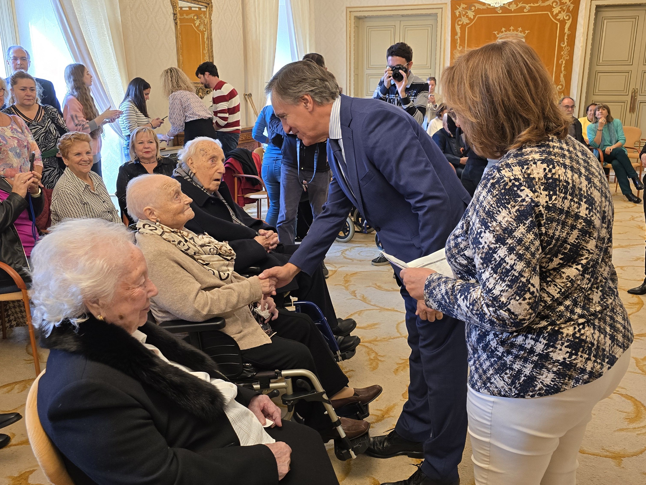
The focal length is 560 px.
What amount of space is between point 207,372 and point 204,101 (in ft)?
18.8

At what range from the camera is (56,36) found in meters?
5.16

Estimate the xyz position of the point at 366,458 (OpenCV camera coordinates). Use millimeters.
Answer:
(171, 838, 2150)

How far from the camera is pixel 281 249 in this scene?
122 inches

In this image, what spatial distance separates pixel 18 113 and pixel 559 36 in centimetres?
825

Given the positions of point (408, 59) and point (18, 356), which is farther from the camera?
point (408, 59)

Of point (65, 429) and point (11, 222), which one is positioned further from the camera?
point (11, 222)

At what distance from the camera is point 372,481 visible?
79.7 inches

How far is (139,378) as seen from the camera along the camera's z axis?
123cm

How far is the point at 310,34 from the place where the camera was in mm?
9780

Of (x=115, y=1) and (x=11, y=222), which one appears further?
(x=115, y=1)

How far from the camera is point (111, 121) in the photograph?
15.8ft

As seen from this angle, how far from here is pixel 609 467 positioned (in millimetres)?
2025

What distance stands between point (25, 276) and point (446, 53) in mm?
8415

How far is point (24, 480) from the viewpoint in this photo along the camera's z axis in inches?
83.6

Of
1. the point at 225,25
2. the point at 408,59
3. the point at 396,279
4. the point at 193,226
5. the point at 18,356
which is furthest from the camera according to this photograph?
the point at 225,25

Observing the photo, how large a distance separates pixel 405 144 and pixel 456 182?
0.26m

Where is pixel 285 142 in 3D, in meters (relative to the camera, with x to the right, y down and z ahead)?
(-0.27, -0.72, 4.04)

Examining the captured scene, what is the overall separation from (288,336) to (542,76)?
1.51 metres

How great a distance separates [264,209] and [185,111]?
1999mm

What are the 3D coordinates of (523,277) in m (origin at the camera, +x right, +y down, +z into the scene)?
(0.37, 0.06, 1.00)

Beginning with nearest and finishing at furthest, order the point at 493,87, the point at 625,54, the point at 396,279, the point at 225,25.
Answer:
the point at 493,87
the point at 396,279
the point at 225,25
the point at 625,54

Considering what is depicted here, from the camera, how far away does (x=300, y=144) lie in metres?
3.90
